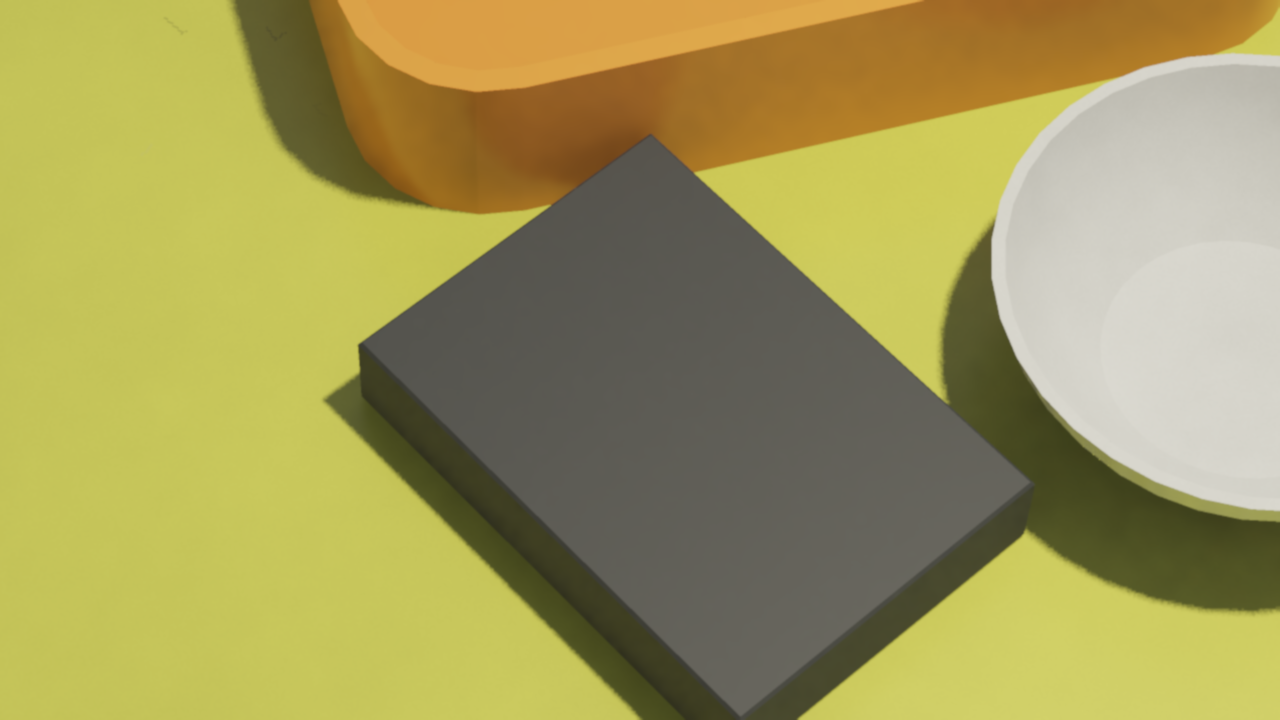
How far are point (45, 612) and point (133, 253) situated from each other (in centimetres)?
9.7

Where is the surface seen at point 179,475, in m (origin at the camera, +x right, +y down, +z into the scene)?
(-0.104, 0.026, 0.845)

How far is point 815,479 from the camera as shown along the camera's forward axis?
2.692 ft

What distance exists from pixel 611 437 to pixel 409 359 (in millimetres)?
49

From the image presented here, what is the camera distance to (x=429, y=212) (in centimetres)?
88.5

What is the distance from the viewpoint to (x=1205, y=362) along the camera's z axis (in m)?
0.863

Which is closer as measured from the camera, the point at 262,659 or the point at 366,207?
the point at 262,659

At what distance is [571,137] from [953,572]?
5.41 inches

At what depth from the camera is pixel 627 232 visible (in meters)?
0.854

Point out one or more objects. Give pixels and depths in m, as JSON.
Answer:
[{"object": "box", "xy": [694, 442], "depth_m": 0.825}]

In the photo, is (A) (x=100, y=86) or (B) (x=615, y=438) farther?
(A) (x=100, y=86)

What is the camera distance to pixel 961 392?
0.861m

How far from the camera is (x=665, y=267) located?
2.787 ft

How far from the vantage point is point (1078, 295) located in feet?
2.838

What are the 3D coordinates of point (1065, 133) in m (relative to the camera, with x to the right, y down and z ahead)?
(0.098, -0.052, 0.855)

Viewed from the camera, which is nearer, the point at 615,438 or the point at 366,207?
the point at 615,438

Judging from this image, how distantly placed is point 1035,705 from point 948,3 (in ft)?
0.544

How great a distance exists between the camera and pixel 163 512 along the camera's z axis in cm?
83.9
